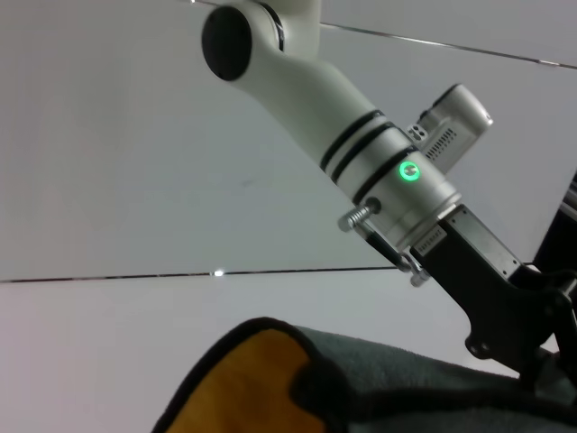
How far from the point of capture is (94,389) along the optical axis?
25.29 inches

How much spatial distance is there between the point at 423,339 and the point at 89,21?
0.621 m

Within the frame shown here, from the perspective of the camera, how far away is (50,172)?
2.263 ft

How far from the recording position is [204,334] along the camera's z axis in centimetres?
75.1

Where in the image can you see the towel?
[388,387]

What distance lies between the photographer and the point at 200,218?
79.5 cm

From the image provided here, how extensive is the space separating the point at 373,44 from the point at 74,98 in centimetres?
38.9

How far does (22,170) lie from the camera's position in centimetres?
67.8

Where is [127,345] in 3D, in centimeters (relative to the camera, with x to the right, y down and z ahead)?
(-21.5, 16.4, 70.7)

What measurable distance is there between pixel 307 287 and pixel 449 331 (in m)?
0.229

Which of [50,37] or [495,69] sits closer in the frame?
[50,37]

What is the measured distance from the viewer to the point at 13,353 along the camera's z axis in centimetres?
65.8

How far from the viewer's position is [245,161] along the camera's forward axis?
771 mm

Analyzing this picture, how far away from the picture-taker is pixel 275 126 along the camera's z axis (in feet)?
2.484

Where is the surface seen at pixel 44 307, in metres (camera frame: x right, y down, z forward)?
(-0.329, 0.117, 0.725)

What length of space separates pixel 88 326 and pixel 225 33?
1.518 ft

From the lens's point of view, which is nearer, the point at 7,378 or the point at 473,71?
the point at 7,378

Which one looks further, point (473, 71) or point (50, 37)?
point (473, 71)
